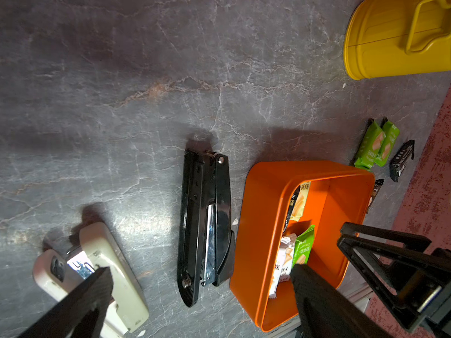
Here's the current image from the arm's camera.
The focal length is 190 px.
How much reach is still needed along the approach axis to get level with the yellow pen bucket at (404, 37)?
17.4cm
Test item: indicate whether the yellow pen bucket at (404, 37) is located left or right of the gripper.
right
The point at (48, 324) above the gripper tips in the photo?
no
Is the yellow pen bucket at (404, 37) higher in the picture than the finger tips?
yes
